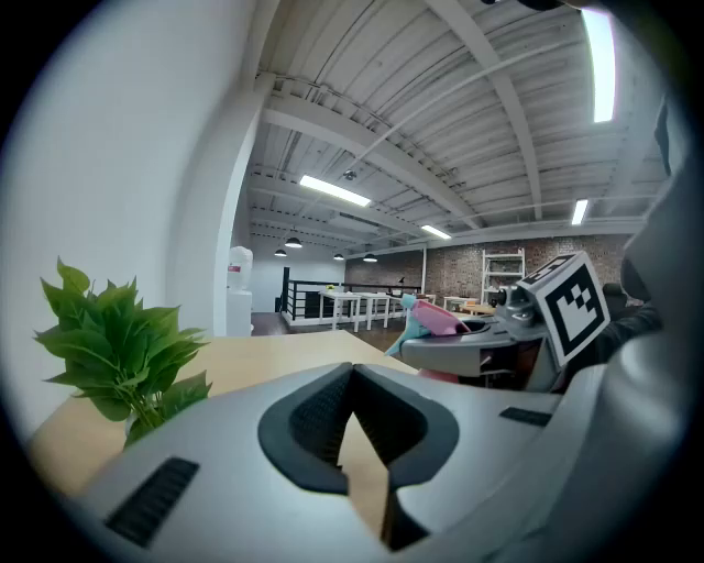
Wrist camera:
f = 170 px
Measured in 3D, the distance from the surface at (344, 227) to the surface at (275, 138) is 3.2m.
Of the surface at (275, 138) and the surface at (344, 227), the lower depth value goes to the surface at (275, 138).
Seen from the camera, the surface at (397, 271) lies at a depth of 5.1m.
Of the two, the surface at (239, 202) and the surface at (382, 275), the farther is the surface at (382, 275).
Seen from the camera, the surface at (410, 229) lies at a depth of 4.6m.
